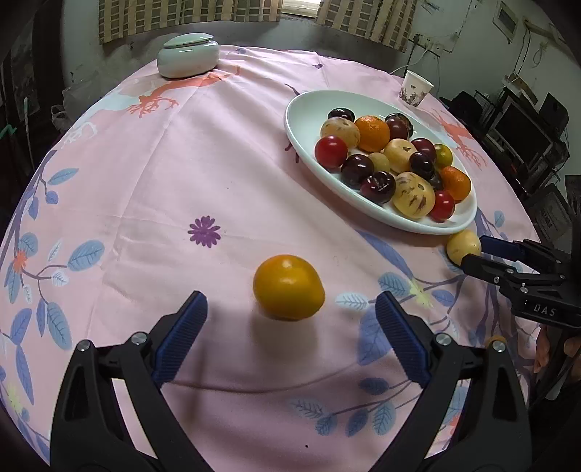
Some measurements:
point (291, 54) behind point (433, 310) (depth)	12.8 in.
point (426, 98) behind point (444, 247) (depth)	11.9 in.
point (386, 106) behind point (180, 151) (depth)	3.6 in.
depth at point (398, 158)	8.4 in.
spatial distance point (386, 106) to point (426, 98)	15.0 in.
point (444, 247) distance from point (291, 54)	23.1 in.
